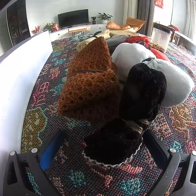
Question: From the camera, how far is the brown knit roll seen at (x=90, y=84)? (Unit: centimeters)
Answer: Around 8.3 cm

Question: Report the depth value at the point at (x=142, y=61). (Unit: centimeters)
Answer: Around 11.7 cm

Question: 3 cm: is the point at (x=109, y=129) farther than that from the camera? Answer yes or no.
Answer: Yes

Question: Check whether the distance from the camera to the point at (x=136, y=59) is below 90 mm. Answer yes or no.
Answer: No

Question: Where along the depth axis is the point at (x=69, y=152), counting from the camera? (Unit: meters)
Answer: Around 0.093 m

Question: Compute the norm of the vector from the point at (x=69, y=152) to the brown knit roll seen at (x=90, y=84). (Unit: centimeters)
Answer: Around 8.1 cm

